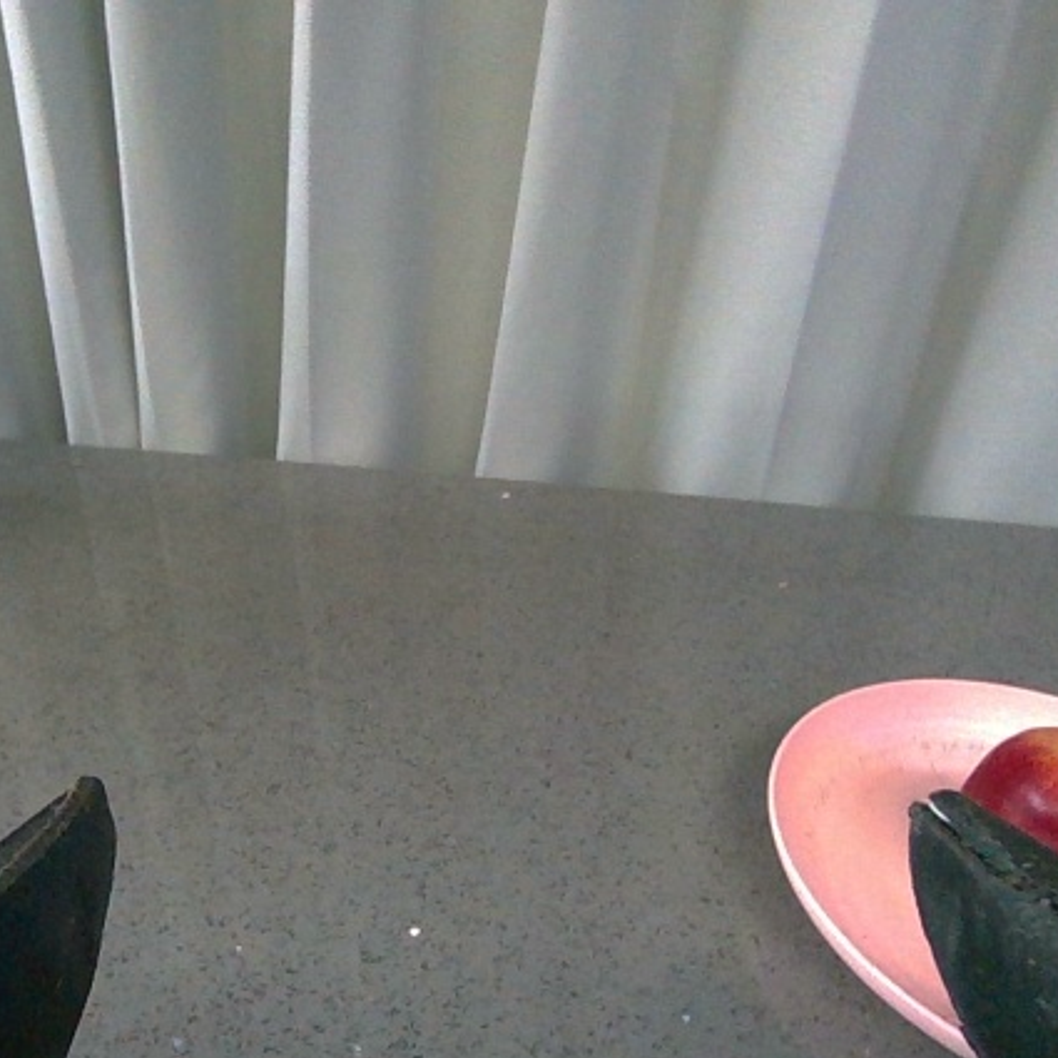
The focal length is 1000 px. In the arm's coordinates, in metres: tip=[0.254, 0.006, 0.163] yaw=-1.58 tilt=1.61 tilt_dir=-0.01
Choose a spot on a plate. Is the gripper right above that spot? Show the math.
Plate: at (850, 825)
Where the gripper would land: below the image
Gap right in the image ≈ 0.187 m
Gap up in the image ≈ 0.255 m
Image right, in the arm's axes = (cos(yaw), sin(yaw)) = (cos(-1.58), sin(-1.58)) = (-0.009, -1.000)
Image up, in the arm's axes = (-sin(yaw), cos(yaw)) = (1.000, -0.009)
Move = gap right × image right + gap up × image up = 0.187 × (-0.009, -1.000) + 0.255 × (1.000, -0.009) = (0.253, -0.189) m
Goal = tip + move = (0.254, 0.006) + (0.253, -0.189) = (0.507, -0.183) m
Length of the move = √(0.253² + (-0.189)²) = 0.316 m
Lined up (within 0.02 m)? 0.316 ≥ 0.02, so no
